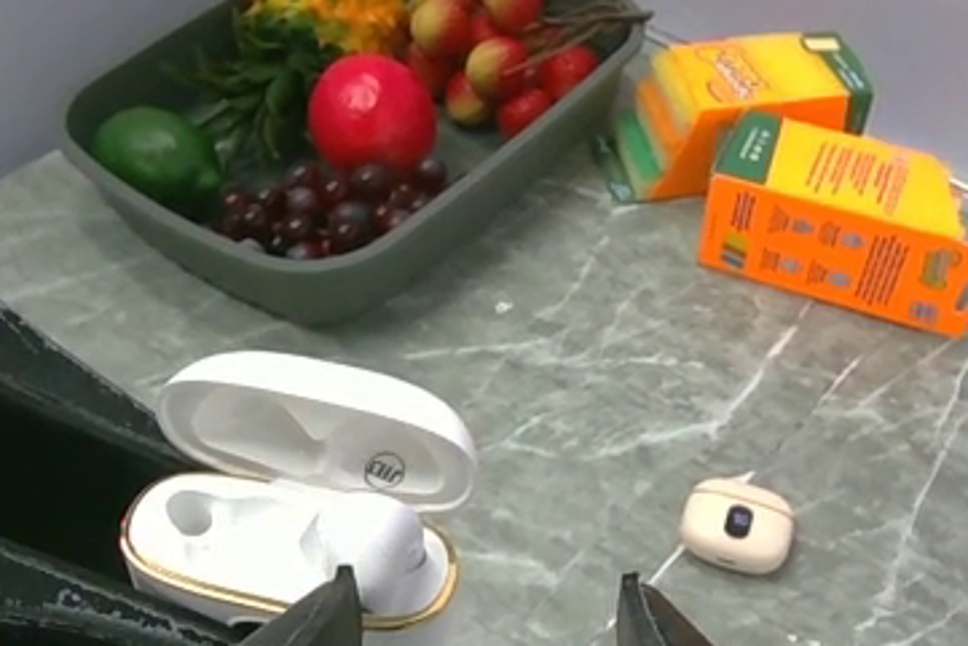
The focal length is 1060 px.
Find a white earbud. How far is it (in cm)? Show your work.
Position in the image: (368, 534)
Edges: (329, 501), (430, 601)
Span in pixels = sqrt((430 - 329)^2 + (601 - 501)^2) = 142 px
Physical span: about 2.2 cm
Distance from the camera = focal length * physical span / span in pixels = 1060 * 2.2 / 142 = 16.4 cm
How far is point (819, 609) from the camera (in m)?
0.508
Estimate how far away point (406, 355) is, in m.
0.602
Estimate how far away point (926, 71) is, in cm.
69.2
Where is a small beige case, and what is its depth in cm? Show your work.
Position in the image: (736, 524)
Edges: (684, 508), (789, 543)
Span in pixels = sqrt((789 - 684)^2 + (543 - 508)^2) = 111 px
Physical span: about 5.2 cm
Distance from the camera = focal length * physical span / span in pixels = 1060 * 5.2 / 111 = 49.7 cm
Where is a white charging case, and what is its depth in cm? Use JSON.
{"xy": [290, 430], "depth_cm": 17.4}
